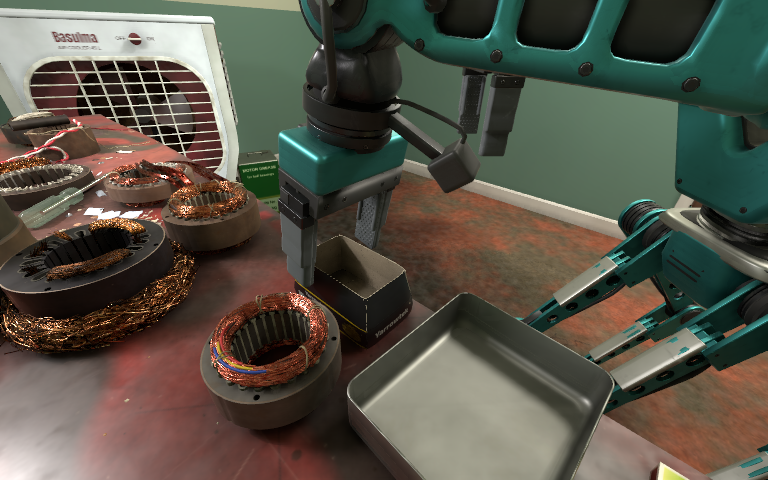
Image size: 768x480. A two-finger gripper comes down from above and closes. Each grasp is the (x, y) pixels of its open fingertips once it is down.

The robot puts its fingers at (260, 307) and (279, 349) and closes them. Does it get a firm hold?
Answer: Yes

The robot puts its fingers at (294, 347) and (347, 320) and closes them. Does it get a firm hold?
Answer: Yes

